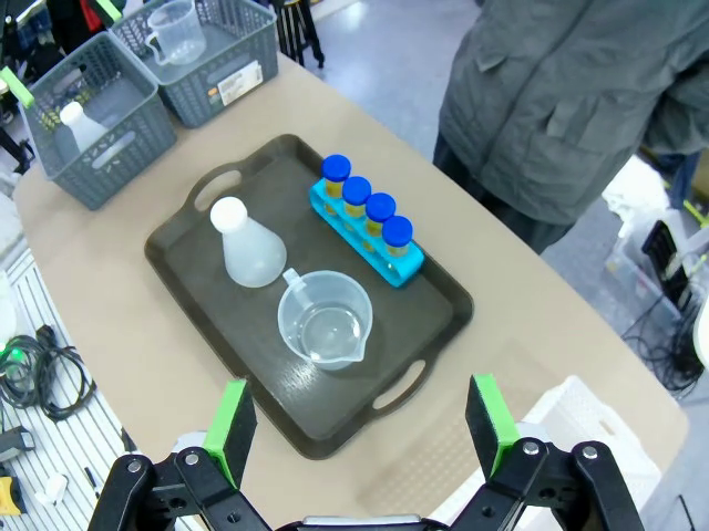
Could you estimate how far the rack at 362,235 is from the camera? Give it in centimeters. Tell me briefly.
Estimated at 49 centimetres.

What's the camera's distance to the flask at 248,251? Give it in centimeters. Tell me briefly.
Maybe 46 centimetres.

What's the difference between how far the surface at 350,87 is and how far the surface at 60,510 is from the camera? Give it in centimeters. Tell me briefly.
131 centimetres behind.

